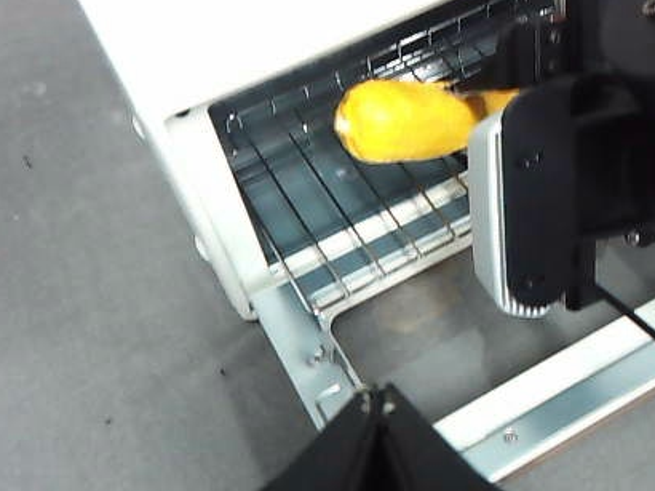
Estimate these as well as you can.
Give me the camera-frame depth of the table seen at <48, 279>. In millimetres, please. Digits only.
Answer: 519
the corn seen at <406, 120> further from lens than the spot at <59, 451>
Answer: nope
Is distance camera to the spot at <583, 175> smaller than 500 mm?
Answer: yep
